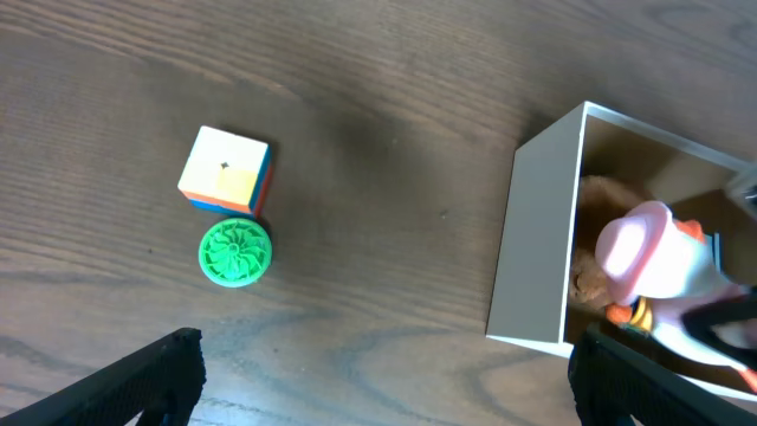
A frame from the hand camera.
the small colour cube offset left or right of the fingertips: left 110 millimetres
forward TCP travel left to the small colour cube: 182 millimetres
